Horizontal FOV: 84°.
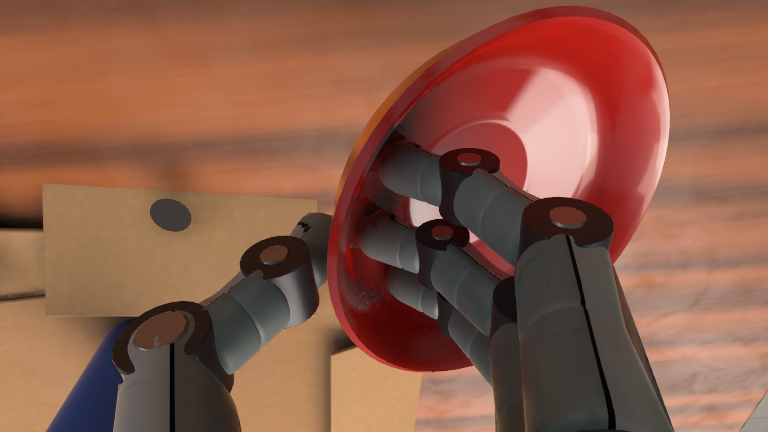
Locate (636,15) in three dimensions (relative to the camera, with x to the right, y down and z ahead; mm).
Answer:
(127, -101, 214)

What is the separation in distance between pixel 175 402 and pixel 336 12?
0.189 meters

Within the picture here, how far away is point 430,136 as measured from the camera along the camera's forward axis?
4.61 inches

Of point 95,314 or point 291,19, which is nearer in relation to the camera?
point 291,19

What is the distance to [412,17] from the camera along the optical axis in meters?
0.209

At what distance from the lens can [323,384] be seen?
0.341 m

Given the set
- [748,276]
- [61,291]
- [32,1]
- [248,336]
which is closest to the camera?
[248,336]

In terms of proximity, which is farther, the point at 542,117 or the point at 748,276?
the point at 748,276

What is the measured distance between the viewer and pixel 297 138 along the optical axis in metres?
0.241

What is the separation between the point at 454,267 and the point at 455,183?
1.9 centimetres

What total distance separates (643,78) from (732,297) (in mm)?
310

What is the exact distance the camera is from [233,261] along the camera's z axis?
261 millimetres

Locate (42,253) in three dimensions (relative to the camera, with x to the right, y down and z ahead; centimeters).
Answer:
(-21.1, 2.3, 26.3)

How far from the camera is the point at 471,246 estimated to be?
0.103 m

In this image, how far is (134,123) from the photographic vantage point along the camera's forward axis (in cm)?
23.1

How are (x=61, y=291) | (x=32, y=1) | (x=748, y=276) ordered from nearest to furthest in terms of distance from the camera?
1. (x=32, y=1)
2. (x=61, y=291)
3. (x=748, y=276)

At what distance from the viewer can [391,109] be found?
3.31 inches

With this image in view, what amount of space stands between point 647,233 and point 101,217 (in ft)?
1.145

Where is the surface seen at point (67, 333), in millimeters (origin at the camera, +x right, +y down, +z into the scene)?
(-218, 81, 293)

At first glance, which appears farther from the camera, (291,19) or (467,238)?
(291,19)

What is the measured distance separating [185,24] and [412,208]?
158mm

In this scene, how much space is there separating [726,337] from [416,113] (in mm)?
390

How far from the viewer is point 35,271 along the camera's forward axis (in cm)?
27.0
